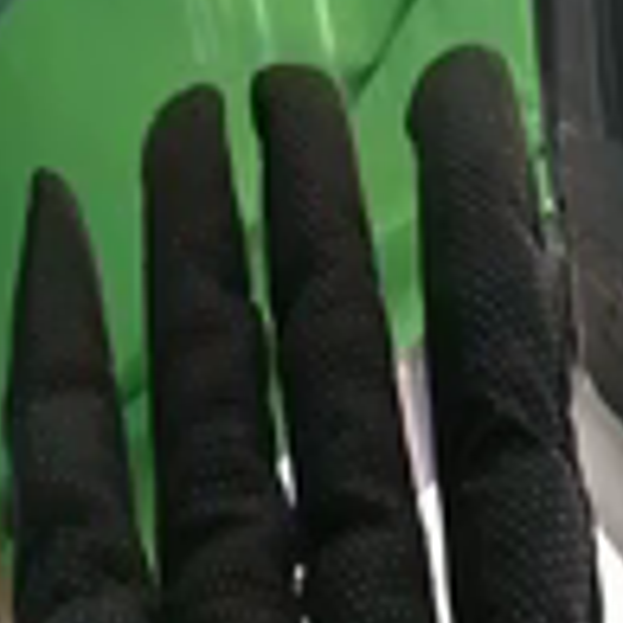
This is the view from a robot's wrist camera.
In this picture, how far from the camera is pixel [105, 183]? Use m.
Approximately 1.134m.
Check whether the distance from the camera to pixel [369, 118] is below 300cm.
yes
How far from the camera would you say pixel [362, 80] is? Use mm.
Approximately 1230mm.
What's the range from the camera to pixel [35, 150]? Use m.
I'd say 1.101m.
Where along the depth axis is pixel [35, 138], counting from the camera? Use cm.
Around 110.0cm.
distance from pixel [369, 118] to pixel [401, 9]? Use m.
Around 0.112m, point to point.
